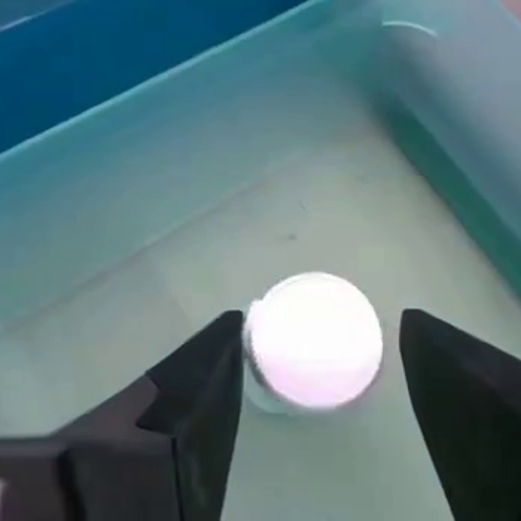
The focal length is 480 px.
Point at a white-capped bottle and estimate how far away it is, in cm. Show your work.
Position in the image: (311, 343)
Edges: (313, 273), (313, 413)
Size in the image = 413 - 273 = 140 px
Physical size: about 2.5 cm
Distance from the camera = focal length * physical size / size in the image = 480 * 2.5 / 140 = 8.6 cm
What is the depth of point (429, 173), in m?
0.15
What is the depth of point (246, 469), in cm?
12.8
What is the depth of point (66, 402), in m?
0.13
